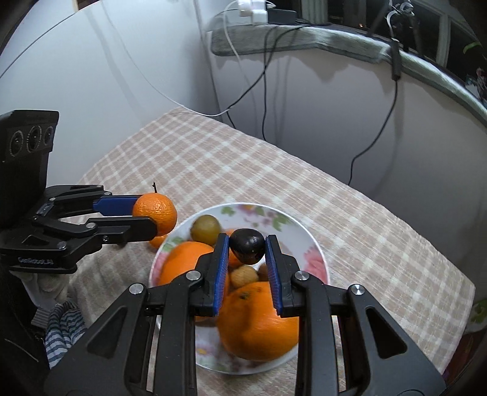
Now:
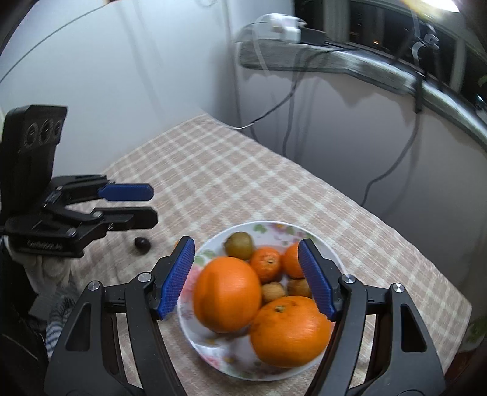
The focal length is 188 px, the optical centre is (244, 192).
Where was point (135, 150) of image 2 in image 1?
[115, 148]
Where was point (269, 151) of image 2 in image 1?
[243, 134]
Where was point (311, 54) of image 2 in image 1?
[279, 34]
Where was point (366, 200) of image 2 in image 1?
[352, 176]
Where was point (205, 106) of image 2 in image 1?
[182, 98]
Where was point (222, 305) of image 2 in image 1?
hidden
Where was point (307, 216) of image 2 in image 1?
[282, 196]
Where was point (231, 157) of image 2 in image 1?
[205, 143]
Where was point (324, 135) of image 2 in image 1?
[301, 114]
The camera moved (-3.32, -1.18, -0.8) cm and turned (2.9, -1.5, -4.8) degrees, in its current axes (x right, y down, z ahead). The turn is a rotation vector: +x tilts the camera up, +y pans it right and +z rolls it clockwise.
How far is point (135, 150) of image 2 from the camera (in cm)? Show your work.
Match in image 1: (115, 148)
Lens distortion: too large to triangulate
Depth by eye ≈ 41.3 cm
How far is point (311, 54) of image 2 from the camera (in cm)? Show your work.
Match in image 1: (279, 34)
Lens distortion: too large to triangulate
Depth by eye ≈ 28.7 cm
